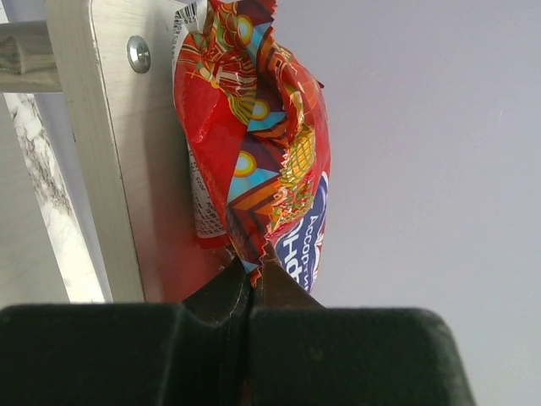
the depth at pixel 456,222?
39.5 cm
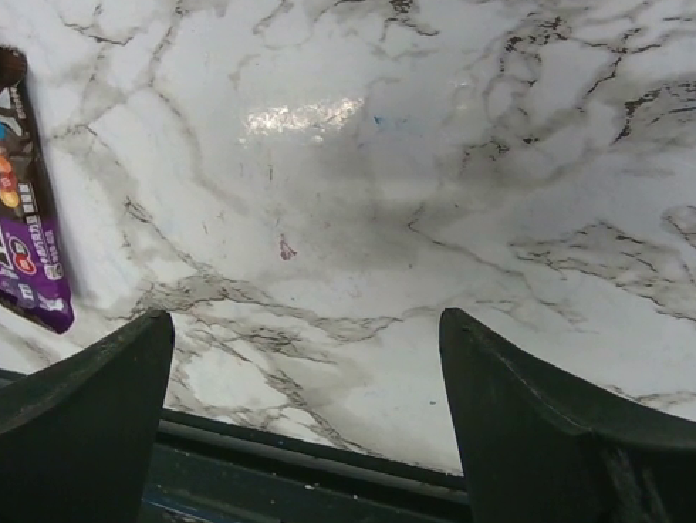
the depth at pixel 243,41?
16.6 cm
